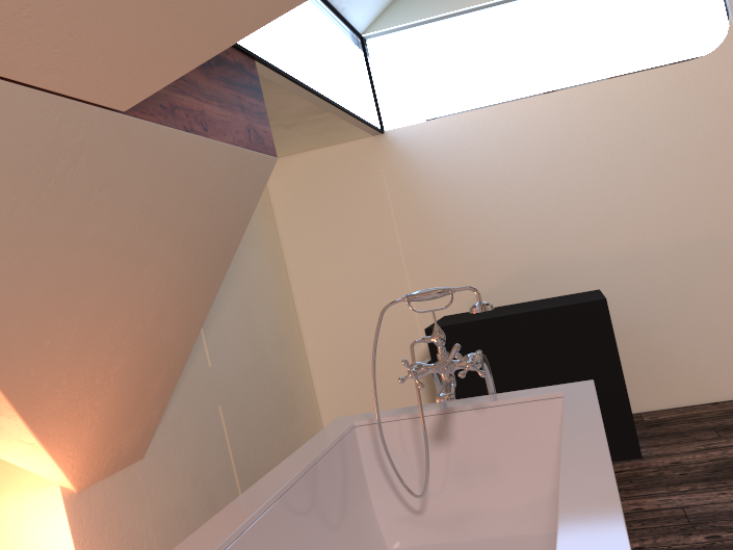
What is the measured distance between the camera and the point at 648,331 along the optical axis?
5.40 m

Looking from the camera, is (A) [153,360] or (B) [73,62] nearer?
(B) [73,62]

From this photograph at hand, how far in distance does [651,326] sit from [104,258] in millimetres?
3836

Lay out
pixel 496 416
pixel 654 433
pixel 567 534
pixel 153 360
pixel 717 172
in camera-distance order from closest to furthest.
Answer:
pixel 567 534 → pixel 496 416 → pixel 153 360 → pixel 654 433 → pixel 717 172

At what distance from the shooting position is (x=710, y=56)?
530 centimetres

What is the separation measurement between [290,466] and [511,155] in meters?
3.62

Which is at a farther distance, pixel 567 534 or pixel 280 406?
pixel 280 406

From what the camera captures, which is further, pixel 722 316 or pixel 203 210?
pixel 722 316

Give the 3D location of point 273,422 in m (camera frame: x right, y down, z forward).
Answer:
(-0.50, 0.80, 4.97)

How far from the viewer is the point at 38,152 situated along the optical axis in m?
1.86

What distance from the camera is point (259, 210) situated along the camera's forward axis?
18.2ft

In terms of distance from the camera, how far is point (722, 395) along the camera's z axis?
5.35 m

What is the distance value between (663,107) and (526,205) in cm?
93

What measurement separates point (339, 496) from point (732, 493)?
6.22 feet

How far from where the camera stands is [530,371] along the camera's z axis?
4447 mm

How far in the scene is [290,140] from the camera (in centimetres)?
526

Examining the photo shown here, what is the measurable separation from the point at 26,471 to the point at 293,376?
2.65 meters

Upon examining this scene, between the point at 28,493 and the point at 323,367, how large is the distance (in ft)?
9.89

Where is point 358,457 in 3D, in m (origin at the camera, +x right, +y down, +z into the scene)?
(-0.02, 0.54, 2.73)

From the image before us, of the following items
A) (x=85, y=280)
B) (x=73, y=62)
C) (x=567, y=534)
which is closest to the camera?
(x=567, y=534)

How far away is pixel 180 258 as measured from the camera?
9.37 feet

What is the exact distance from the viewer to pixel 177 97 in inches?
97.8

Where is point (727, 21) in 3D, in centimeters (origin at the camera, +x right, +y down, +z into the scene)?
(201, -141, 531)
